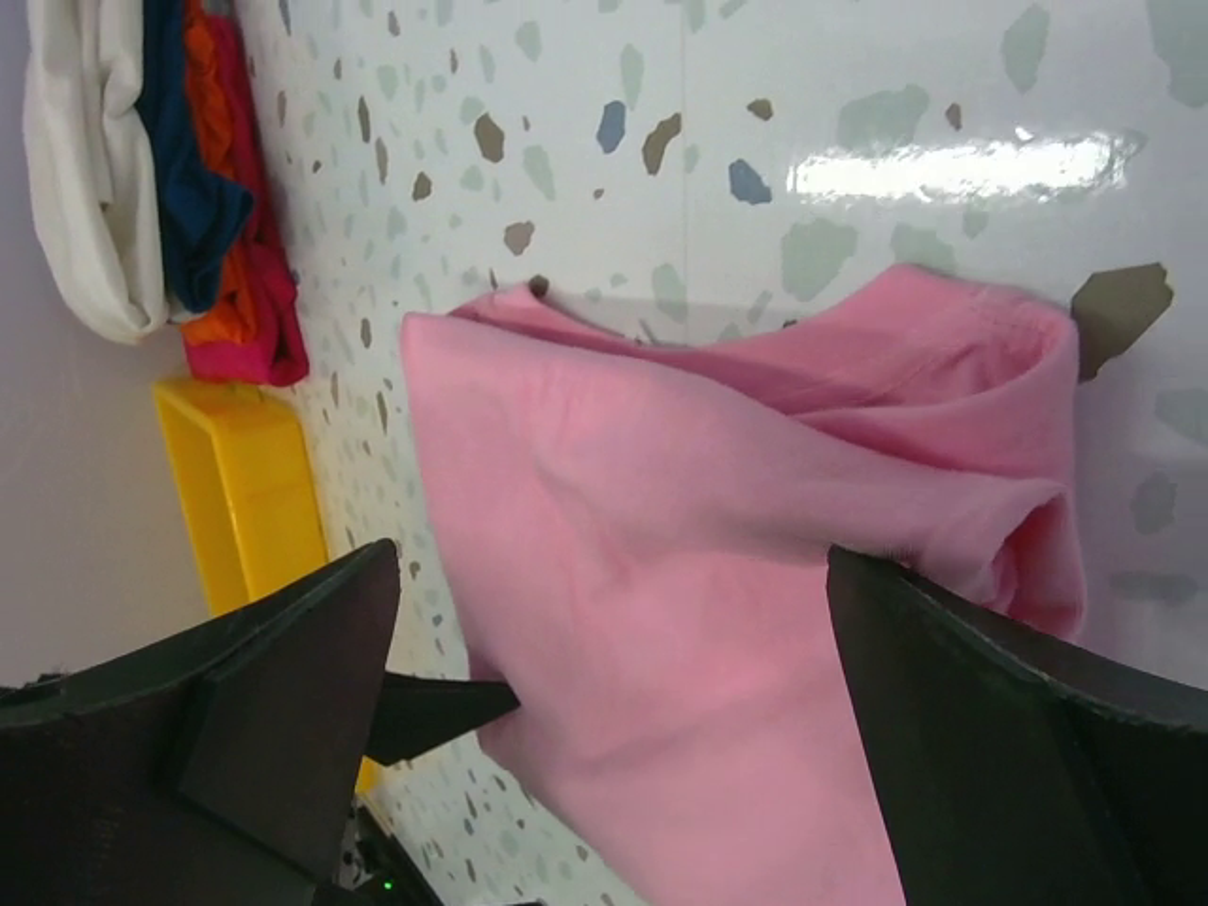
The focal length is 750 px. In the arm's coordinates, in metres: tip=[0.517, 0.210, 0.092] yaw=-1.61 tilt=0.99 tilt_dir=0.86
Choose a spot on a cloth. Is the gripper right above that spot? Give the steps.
Cloth: at (638, 504)
Where the gripper would land: (742, 507)
Offset right in the picture ~ -0.037 m
Offset up in the picture ~ -0.011 m
Picture right, in the arm's axes = (cos(yaw), sin(yaw)) = (cos(-1.61), sin(-1.61)) = (-0.039, -0.999)
Picture up, in the arm's axes = (-sin(yaw), cos(yaw)) = (0.999, -0.039)
Move = offset right * picture right + offset up * picture up = -0.037 * (-0.039, -0.999) + (-0.011) * (0.999, -0.039) = (-0.010, 0.037) m
Target = tip + move = (0.517, 0.210) + (-0.010, 0.037) = (0.507, 0.247) m
Distance to move = sqrt((-0.010)**2 + 0.037**2) = 0.038 m
Lined up (within 0.02 m)? 0.038 >= 0.02, so no
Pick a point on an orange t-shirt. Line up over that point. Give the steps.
Orange t-shirt: at (229, 321)
Where the gripper would land: (742, 507)
Offset right in the picture ~ -0.422 m
Offset up in the picture ~ 0.000 m
Picture right, in the arm's axes = (cos(yaw), sin(yaw)) = (cos(-1.61), sin(-1.61)) = (-0.039, -0.999)
Picture up, in the arm's axes = (-sin(yaw), cos(yaw)) = (0.999, -0.039)
Move = offset right * picture right + offset up * picture up = -0.422 * (-0.039, -0.999) + 0.000 * (0.999, -0.039) = (0.016, 0.422) m
Target = tip + move = (0.517, 0.210) + (0.016, 0.422) = (0.533, 0.632) m
Distance to move = sqrt(0.016**2 + 0.422**2) = 0.422 m
Lined up before the move (within 0.02 m)? 0.422 >= 0.02, so no
